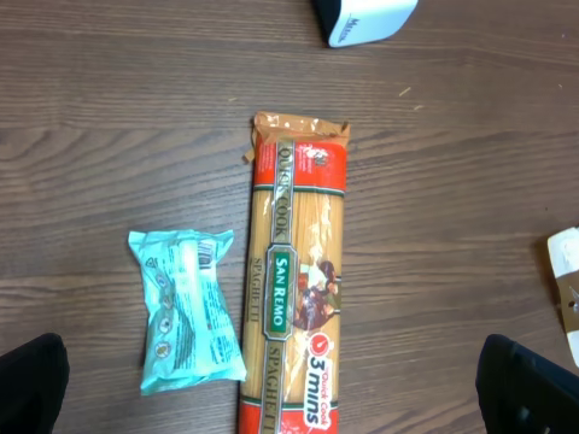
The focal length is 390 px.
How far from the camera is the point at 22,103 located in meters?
0.314

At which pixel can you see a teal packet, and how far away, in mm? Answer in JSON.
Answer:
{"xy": [185, 310], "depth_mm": 304}

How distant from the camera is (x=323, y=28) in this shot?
0.414 m

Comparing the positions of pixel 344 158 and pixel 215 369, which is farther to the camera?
pixel 344 158

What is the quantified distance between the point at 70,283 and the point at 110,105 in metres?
0.157

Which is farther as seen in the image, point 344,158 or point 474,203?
point 474,203

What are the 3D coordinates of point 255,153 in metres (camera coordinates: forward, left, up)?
(0.367, 0.033, 0.059)

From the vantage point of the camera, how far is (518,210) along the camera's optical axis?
463 mm

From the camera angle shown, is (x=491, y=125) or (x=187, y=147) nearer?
(x=187, y=147)

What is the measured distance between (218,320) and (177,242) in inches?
2.78

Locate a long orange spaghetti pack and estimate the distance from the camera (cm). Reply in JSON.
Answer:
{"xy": [293, 277], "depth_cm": 33.1}

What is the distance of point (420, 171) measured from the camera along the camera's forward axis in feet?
1.404

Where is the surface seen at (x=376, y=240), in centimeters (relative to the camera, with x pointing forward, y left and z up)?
(40.0, -8.7, -2.4)

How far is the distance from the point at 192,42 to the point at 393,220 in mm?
265

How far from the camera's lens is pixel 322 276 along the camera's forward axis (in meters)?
0.335

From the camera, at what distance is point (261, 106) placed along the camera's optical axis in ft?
1.249

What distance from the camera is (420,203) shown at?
423 mm

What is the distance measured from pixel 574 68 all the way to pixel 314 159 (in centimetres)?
41.1

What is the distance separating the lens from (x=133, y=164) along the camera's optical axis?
1.101 feet
